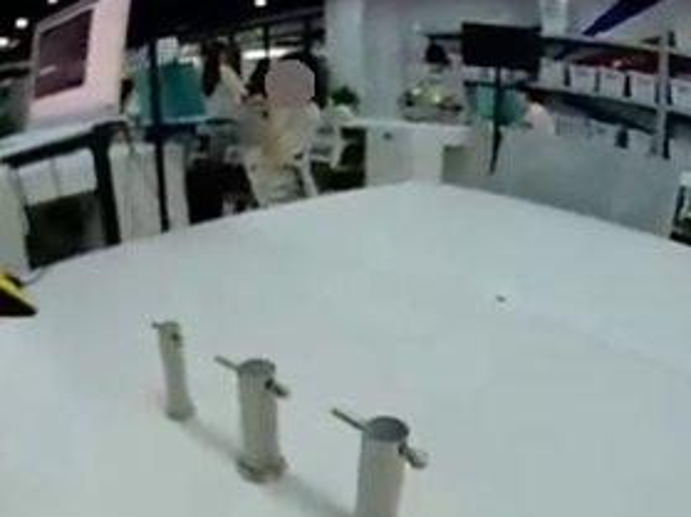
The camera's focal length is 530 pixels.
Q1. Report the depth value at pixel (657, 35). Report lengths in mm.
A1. roughly 4345 millimeters

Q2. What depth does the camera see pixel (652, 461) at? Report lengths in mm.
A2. roughly 274 millimeters

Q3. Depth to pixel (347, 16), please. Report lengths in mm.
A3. roughly 5853 millimeters

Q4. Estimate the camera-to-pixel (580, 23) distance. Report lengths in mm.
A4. roughly 4786 millimeters

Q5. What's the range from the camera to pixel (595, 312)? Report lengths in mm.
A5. roughly 504 millimeters

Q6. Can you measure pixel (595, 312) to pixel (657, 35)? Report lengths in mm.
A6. roughly 5442 millimeters

